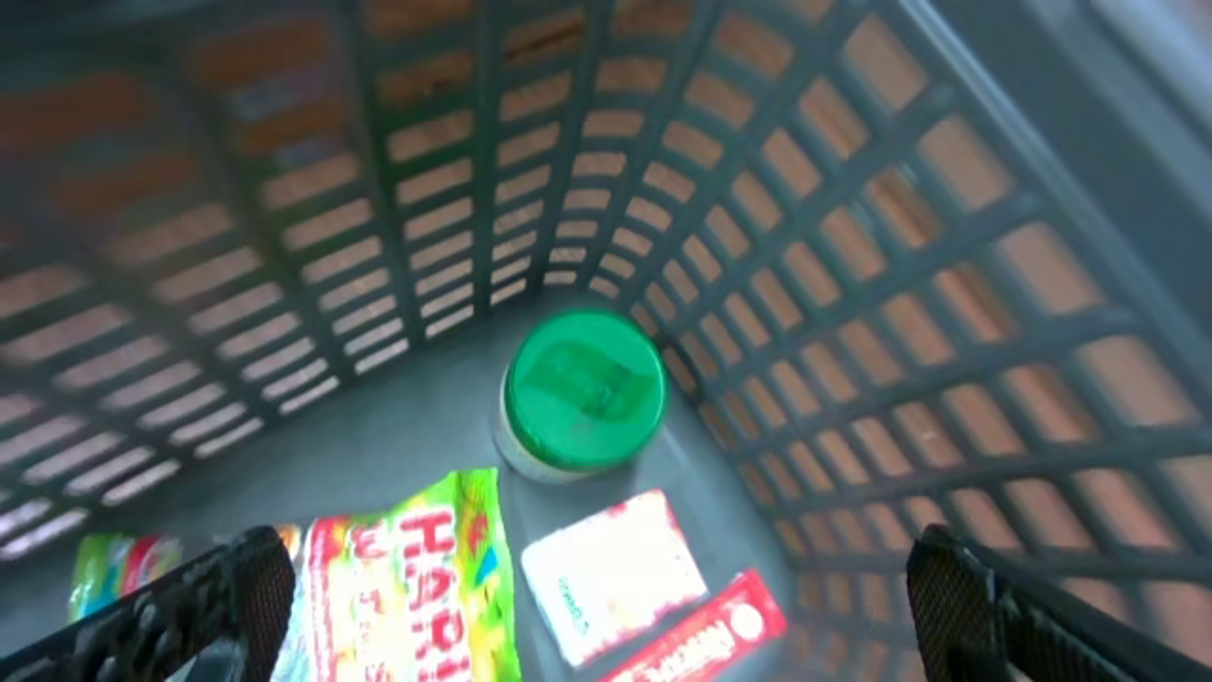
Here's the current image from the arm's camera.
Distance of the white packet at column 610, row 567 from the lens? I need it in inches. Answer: About 11.4 inches from the camera.
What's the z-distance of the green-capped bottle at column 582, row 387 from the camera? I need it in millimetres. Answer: Around 253 millimetres.
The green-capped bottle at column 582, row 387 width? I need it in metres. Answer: Somewhere near 0.067 metres.
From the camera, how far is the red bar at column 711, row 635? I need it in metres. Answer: About 0.303 metres.
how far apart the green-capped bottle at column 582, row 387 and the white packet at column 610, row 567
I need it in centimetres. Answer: Best guess: 9.6 centimetres.
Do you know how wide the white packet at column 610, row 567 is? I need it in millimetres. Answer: Maybe 76 millimetres.
